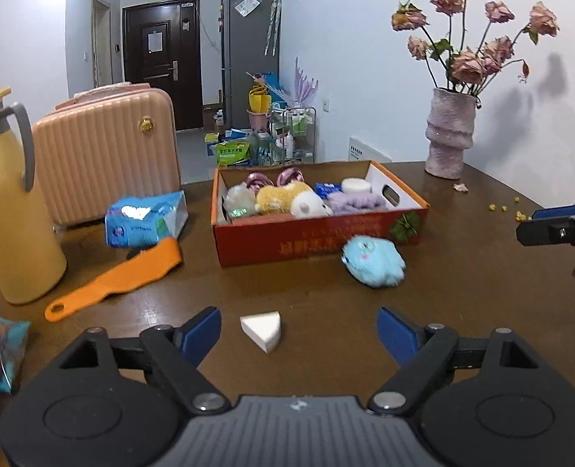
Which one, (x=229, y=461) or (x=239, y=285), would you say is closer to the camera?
(x=229, y=461)

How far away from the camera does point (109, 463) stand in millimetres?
36

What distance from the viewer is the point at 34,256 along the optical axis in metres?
0.345

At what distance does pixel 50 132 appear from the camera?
0.420m

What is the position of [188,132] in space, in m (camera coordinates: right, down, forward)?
(-1.482, -1.506, 4.285)

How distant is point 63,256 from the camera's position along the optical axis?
0.425m

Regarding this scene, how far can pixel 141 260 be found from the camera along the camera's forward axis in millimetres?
437

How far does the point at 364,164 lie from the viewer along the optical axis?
0.639 meters

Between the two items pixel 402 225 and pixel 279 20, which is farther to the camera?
pixel 279 20

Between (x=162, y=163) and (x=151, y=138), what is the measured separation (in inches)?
2.08

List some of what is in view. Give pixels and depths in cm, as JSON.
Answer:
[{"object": "table", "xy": [467, 290], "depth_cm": 38.3}, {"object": "white sponge wedge", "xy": [262, 329], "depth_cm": 31.4}]

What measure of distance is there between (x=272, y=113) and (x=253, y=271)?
2.087 metres

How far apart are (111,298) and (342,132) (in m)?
1.694

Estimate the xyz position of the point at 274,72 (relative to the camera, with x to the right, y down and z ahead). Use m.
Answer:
(-0.146, -1.623, 2.820)

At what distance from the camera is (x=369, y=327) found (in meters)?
0.339

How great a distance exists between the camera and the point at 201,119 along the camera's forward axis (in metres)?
4.433

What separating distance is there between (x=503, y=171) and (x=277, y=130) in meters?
1.808

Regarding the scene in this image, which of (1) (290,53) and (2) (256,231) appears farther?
(1) (290,53)
